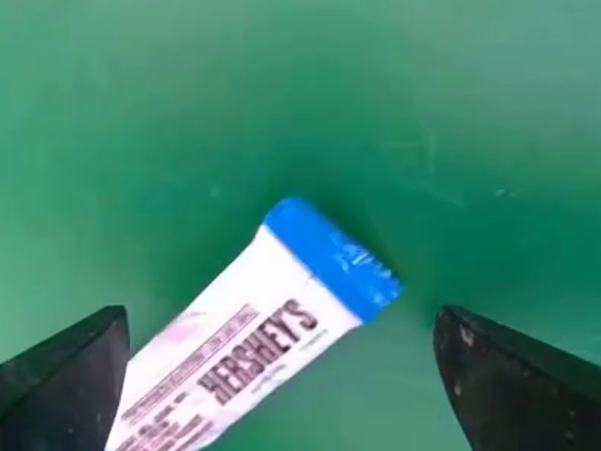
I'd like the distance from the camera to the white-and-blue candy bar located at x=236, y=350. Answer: 10.7 cm.
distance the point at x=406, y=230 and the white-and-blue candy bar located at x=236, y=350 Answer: 4.5 cm.
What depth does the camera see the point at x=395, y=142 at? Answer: 10.5 cm.
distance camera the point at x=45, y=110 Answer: 10.4 cm.
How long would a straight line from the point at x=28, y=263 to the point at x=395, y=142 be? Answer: 9.1 cm.
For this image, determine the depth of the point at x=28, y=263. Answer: 11.5 cm.
